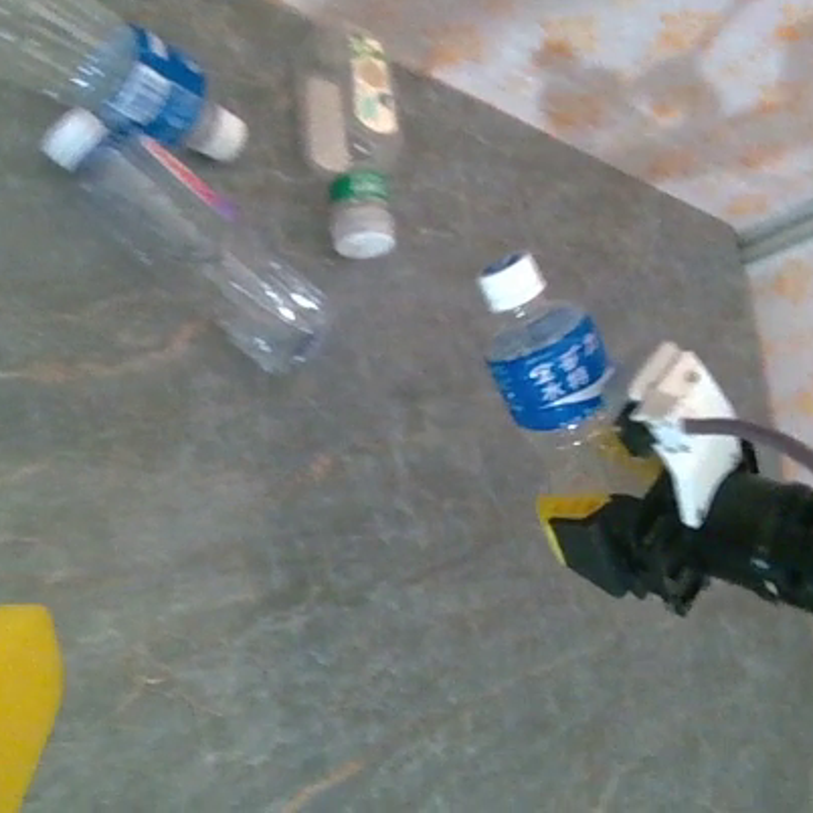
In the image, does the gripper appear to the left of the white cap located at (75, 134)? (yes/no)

No.

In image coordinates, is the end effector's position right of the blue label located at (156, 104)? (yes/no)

Yes.

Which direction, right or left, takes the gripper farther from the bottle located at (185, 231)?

Right.

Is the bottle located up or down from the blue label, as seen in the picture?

Down.

